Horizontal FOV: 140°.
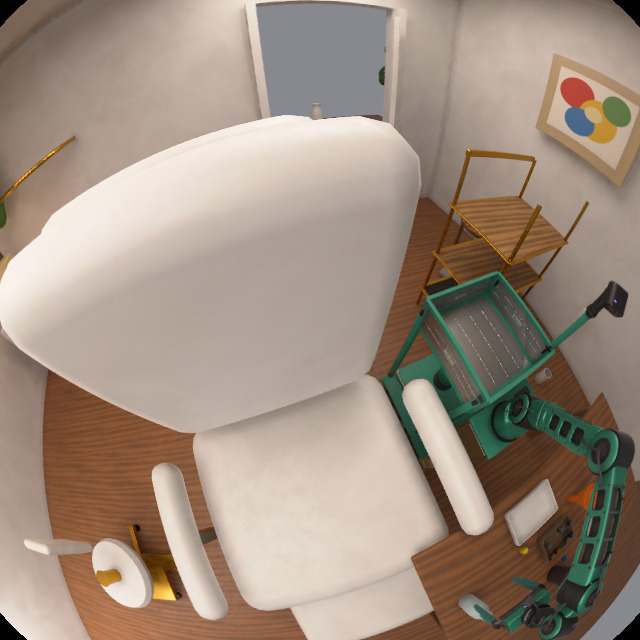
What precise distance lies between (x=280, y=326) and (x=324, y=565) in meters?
0.95

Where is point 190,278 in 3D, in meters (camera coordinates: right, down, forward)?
(-0.168, -0.054, 0.309)

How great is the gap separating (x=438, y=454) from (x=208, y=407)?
2.547 feet

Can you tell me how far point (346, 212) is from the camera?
31.9 cm

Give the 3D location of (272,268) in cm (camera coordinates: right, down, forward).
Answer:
(-6.5, -7.1, 35.2)

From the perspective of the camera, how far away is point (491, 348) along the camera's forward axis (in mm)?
979

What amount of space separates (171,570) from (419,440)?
201.7cm

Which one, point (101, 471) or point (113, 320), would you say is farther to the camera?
point (101, 471)

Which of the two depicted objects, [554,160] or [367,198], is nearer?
[367,198]

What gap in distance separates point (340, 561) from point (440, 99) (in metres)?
3.74

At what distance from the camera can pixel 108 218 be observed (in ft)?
0.76

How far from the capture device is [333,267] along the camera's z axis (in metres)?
0.40

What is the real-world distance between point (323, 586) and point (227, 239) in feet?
3.84

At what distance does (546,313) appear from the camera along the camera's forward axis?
6.185ft

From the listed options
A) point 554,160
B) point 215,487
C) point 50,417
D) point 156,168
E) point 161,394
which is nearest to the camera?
point 156,168

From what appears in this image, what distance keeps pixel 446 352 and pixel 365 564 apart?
0.89 meters

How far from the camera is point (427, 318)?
0.97 meters

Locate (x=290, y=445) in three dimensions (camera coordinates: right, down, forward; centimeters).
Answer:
(-11.8, 50.3, 96.2)

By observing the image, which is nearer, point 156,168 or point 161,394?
point 156,168

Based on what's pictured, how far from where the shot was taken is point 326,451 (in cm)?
94.4

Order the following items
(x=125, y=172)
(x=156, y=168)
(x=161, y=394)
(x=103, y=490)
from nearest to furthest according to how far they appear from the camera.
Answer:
(x=156, y=168)
(x=125, y=172)
(x=161, y=394)
(x=103, y=490)

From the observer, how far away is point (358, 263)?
40.7 cm

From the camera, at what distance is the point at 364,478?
875 millimetres
